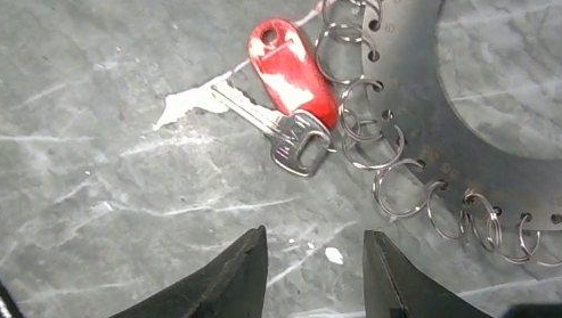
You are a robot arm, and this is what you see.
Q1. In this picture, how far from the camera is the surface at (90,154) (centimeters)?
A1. Along the camera's viewing axis, the surface at (90,154) is 21.8 centimeters out.

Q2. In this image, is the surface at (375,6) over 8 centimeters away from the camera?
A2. Yes.

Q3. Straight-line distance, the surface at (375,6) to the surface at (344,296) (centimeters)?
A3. A string stretched from the surface at (375,6) to the surface at (344,296) would measure 11.5 centimeters.

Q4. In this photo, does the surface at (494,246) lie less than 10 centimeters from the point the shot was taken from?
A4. No.

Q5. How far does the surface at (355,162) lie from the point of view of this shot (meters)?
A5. From the viewpoint of this photo, the surface at (355,162) is 0.194 meters away.

